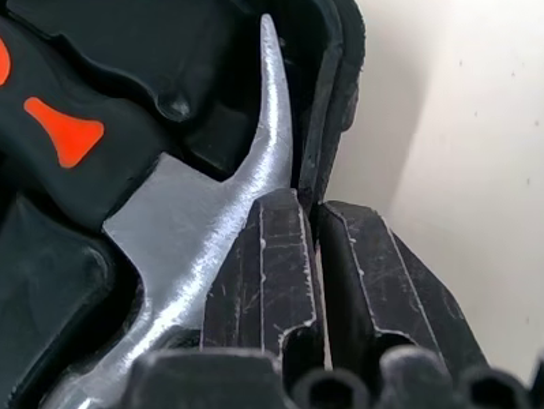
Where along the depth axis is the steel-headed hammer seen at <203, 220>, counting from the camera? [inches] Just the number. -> 4.6
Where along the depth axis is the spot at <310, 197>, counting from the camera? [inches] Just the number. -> 4.6
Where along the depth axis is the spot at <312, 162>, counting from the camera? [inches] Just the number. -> 4.7
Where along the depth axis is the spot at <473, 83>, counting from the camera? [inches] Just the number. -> 5.6
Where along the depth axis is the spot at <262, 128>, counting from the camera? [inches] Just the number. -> 4.9
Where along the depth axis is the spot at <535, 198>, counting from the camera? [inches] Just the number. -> 5.1
